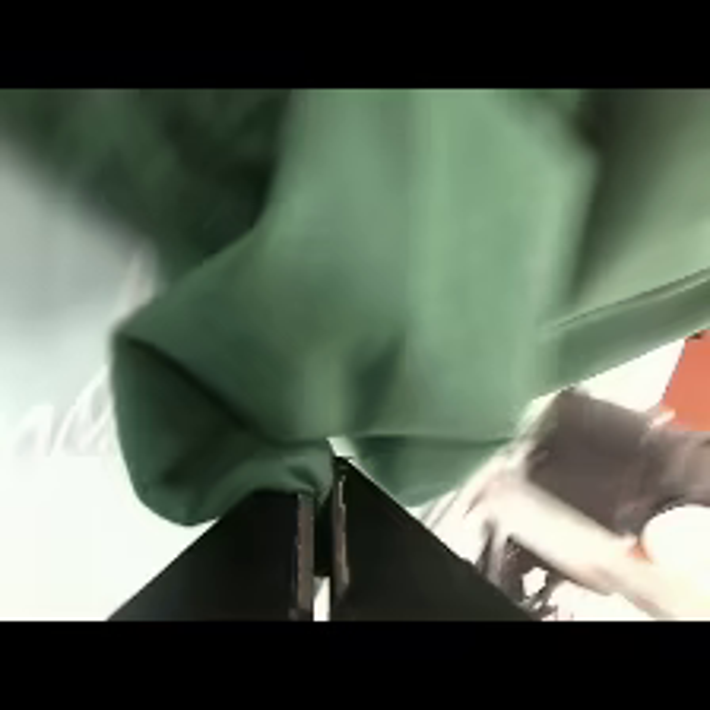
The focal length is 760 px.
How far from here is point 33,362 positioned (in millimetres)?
172

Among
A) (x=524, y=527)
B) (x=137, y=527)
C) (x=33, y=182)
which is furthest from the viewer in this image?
(x=524, y=527)

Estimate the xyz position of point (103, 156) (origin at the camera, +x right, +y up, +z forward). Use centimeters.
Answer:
(-5.0, 4.6, 16.7)

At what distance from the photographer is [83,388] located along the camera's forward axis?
0.187 m

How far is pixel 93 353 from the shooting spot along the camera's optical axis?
186 mm

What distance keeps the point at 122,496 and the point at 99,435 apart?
0.022 meters

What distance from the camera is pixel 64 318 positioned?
0.575 feet

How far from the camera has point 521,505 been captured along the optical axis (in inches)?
21.90

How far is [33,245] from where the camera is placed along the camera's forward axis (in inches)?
6.37

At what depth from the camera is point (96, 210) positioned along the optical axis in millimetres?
173

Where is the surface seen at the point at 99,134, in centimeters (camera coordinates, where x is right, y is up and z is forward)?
(-5.0, 5.0, 16.4)

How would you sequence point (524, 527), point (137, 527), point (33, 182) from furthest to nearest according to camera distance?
point (524, 527), point (137, 527), point (33, 182)

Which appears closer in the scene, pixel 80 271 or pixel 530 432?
pixel 80 271

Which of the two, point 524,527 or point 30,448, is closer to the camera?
point 30,448

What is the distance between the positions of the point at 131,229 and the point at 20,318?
3.4 cm

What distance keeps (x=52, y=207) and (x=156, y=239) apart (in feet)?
0.098

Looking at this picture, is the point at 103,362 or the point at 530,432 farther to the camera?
the point at 530,432

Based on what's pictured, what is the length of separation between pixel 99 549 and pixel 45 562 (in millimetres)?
18

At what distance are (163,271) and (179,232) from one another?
0.012 meters

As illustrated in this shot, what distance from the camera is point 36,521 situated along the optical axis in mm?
185

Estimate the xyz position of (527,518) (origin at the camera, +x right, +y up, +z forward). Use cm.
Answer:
(14.3, -10.9, 55.2)

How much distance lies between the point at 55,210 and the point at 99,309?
2.8 centimetres

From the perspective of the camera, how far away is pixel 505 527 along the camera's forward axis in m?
0.559
